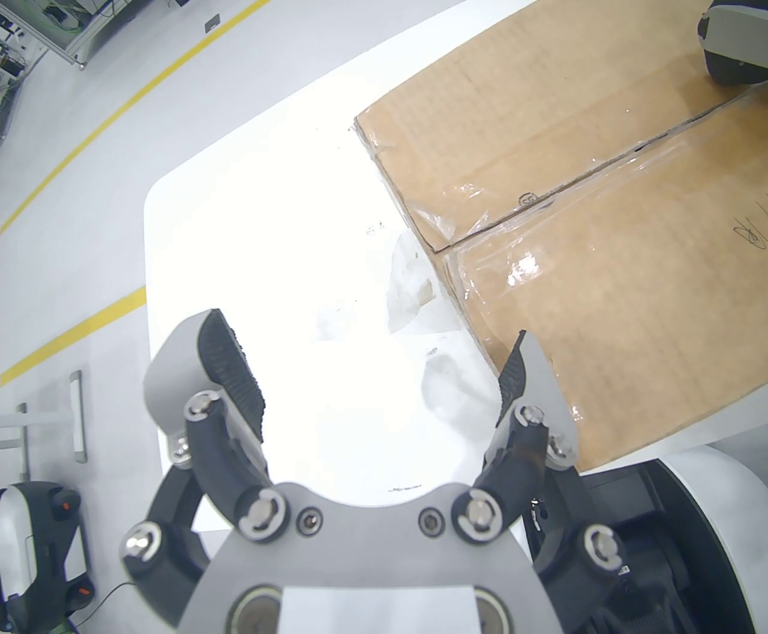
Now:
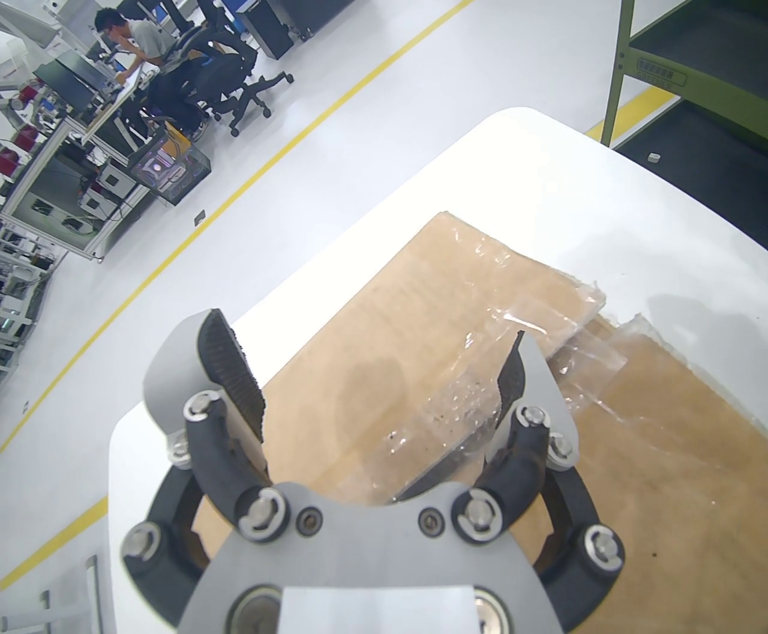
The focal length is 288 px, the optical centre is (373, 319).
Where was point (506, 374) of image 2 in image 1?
on the gripper
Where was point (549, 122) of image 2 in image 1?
out of view
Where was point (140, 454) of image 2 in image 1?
[189, 214]
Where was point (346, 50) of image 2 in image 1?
out of view
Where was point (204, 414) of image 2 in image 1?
on the gripper
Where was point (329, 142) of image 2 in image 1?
out of view
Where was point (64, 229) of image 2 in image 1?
[45, 19]
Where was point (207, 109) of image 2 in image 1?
out of view
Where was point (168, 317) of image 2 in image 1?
[166, 138]
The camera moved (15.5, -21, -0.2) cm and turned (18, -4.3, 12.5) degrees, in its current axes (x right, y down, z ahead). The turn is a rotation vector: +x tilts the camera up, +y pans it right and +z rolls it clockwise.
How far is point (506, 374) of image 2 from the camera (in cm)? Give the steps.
Same point in image 1: it moves with the camera, so can't triangulate
Depth by eye ≈ 11.4 cm
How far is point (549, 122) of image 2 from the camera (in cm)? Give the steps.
Same point in image 1: out of view, so can't triangulate
Depth by eye ≈ 37.5 cm
